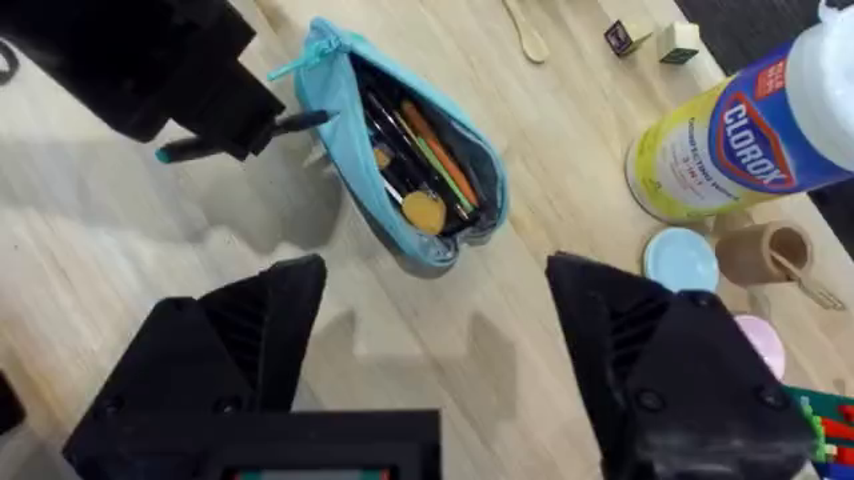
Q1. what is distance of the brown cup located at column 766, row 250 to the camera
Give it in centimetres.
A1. 45.2 cm

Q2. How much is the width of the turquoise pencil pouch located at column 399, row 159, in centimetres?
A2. 10.4 cm

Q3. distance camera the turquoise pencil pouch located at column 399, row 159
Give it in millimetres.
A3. 424 mm

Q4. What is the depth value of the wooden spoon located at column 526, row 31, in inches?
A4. 19.8 in

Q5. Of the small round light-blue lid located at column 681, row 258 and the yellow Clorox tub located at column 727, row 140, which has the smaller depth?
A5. the yellow Clorox tub

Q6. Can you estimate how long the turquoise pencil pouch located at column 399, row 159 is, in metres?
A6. 0.215 m

